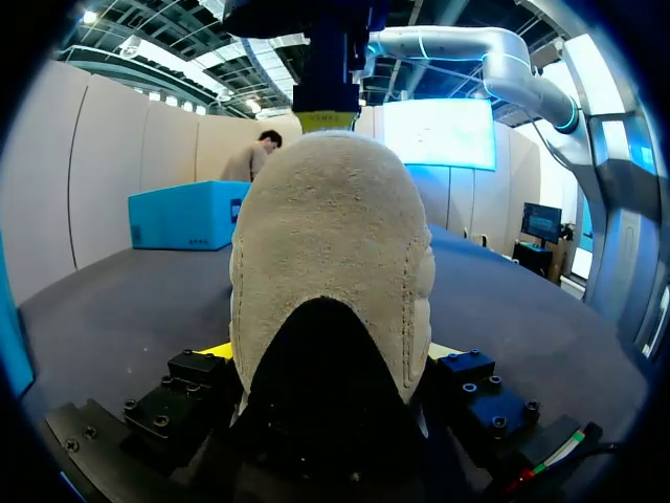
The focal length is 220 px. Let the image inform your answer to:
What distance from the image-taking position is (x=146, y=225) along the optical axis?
390mm

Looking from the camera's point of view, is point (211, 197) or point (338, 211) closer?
point (338, 211)

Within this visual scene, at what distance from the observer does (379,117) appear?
199.4cm

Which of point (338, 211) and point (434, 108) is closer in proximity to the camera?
point (338, 211)

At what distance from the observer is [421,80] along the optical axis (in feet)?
10.663

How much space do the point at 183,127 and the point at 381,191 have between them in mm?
2591

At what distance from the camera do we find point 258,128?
95.17 inches

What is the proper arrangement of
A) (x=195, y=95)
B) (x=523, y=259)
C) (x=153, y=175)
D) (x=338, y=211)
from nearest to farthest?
(x=338, y=211) → (x=153, y=175) → (x=523, y=259) → (x=195, y=95)

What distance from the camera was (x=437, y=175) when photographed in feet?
6.371

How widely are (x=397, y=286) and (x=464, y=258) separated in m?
0.416

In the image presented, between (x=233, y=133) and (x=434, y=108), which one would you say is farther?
(x=233, y=133)

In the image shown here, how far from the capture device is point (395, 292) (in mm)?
69

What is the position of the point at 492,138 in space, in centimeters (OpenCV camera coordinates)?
(130.1, -96.1, 126.5)

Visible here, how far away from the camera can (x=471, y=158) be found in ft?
4.678

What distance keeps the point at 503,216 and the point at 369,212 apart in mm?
2608

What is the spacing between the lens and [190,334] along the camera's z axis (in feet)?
0.495

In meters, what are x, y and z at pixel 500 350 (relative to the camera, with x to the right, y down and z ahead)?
(0.139, 0.078, 0.132)

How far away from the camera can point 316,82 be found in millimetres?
72

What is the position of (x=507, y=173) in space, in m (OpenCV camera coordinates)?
(1.892, -0.904, 1.726)

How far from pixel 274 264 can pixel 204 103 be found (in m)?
6.164

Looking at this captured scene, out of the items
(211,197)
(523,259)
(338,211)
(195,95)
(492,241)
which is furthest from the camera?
(195,95)

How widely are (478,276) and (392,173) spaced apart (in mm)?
321

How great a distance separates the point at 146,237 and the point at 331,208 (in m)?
0.565
